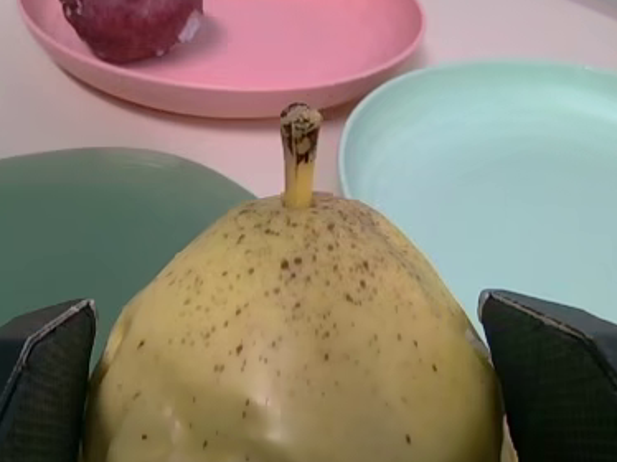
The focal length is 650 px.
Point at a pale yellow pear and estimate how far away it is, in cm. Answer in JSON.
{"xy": [302, 444], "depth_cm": 7.1}
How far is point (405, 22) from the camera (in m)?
0.318
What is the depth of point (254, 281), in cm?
8.1
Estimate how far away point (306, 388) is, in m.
0.073
